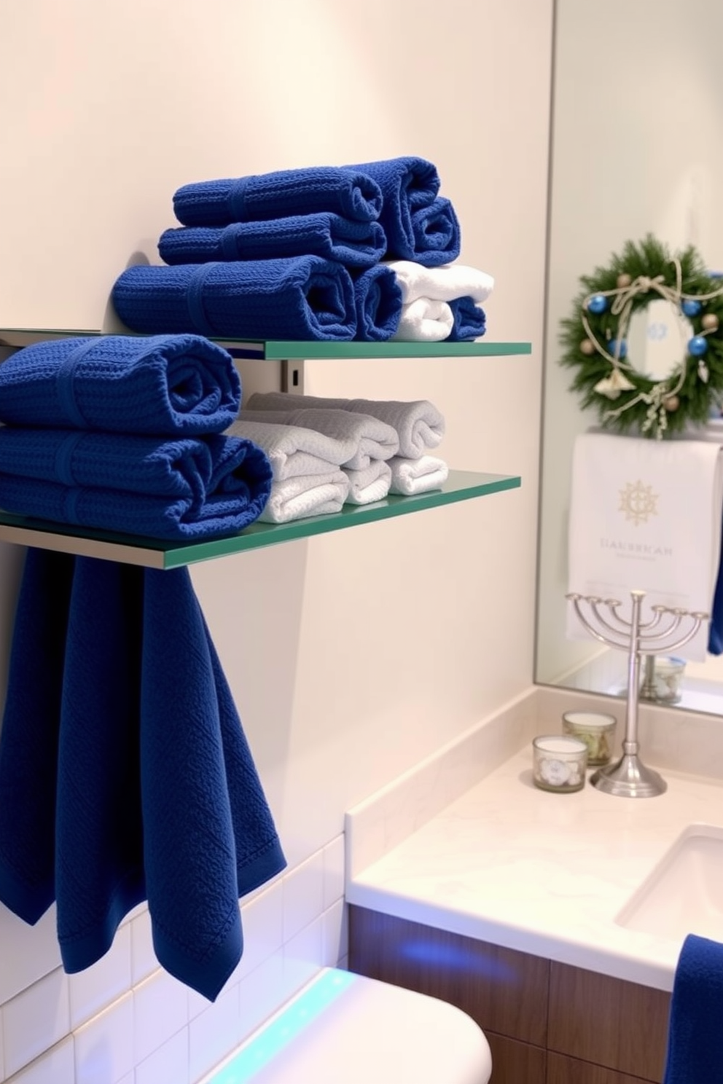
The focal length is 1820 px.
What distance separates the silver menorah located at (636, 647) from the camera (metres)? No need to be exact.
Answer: 2.3
